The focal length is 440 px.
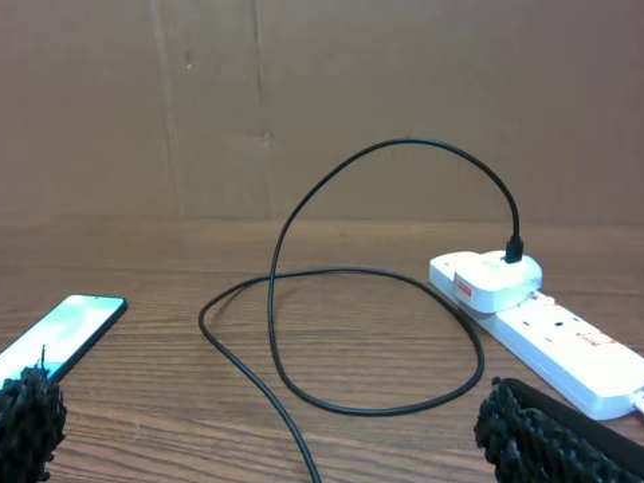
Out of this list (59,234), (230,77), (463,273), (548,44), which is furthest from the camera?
(59,234)

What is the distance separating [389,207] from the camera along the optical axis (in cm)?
62.7

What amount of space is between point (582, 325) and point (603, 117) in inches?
12.11

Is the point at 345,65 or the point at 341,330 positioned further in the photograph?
the point at 345,65

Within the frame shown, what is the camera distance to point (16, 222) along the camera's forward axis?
67.9cm

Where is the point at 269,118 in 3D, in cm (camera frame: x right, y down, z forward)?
(-7.4, -16.9, 59.4)

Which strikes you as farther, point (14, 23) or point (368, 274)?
point (14, 23)

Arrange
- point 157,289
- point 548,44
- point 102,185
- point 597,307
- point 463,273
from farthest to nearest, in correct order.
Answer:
1. point 102,185
2. point 548,44
3. point 157,289
4. point 597,307
5. point 463,273

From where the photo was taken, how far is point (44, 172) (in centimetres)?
67.1

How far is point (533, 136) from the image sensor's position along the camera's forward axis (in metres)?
0.565

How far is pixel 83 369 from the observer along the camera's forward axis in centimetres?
36.4

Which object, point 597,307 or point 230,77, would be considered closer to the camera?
point 597,307

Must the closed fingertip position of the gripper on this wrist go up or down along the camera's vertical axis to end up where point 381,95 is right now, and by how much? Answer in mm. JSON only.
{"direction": "up", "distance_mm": 221}

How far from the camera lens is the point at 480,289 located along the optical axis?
377 millimetres

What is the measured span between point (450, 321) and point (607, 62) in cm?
36.1

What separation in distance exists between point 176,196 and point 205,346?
0.339 meters

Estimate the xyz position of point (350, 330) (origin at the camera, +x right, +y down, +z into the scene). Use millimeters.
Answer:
(26, 82, 407)

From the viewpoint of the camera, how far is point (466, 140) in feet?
1.892

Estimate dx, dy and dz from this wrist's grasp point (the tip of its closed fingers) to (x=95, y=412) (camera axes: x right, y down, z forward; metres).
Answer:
(-0.166, 0.099, 0.227)

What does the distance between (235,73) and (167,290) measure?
0.992 feet

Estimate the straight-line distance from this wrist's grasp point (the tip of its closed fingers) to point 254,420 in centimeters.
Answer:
24.5

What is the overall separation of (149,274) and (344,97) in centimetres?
33.4

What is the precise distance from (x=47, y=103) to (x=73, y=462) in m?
0.554

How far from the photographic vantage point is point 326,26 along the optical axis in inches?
21.19

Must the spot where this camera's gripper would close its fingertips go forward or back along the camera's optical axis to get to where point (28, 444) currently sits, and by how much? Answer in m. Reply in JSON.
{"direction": "back", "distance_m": 0.017}

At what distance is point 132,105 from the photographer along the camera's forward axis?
23.93 inches

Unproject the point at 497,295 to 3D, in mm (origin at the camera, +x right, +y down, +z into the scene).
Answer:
(144, 45, 376)
